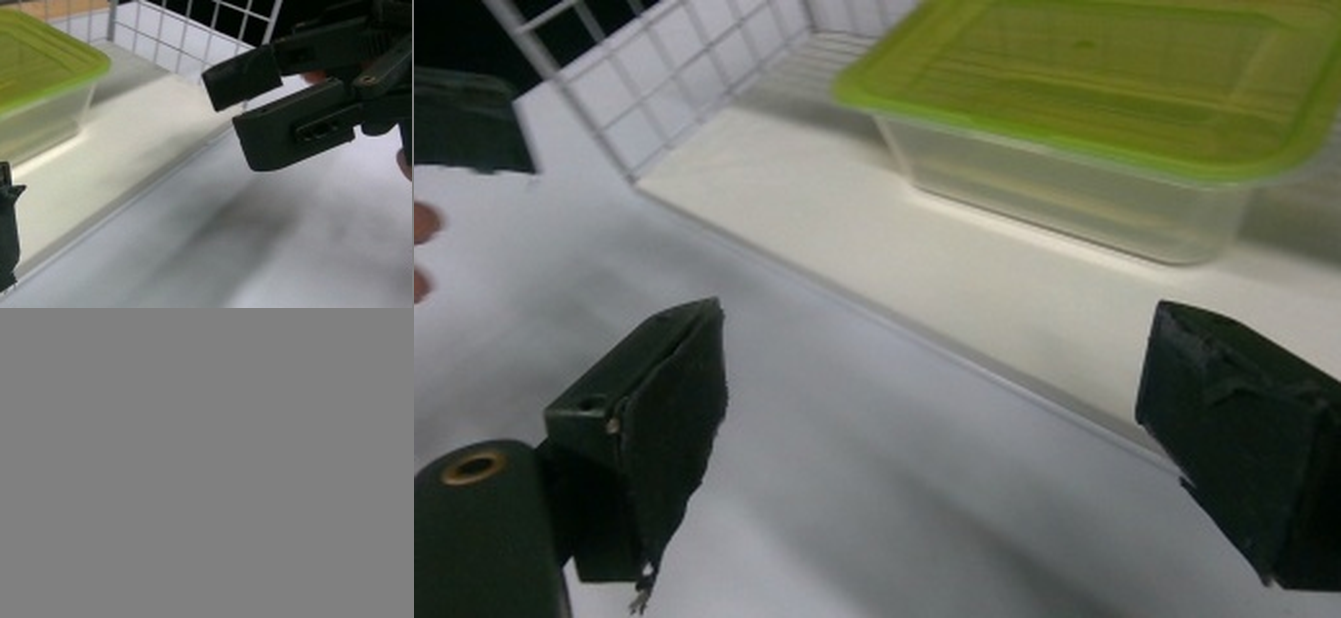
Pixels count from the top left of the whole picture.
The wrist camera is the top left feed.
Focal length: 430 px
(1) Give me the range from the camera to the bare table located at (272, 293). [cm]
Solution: 23.0
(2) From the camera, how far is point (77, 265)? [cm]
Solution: 21.1
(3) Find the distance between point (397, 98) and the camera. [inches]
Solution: 6.0
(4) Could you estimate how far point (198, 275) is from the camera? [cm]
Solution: 22.6
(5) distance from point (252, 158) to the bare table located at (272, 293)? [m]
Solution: 0.104
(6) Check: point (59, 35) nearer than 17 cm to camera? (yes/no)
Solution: no
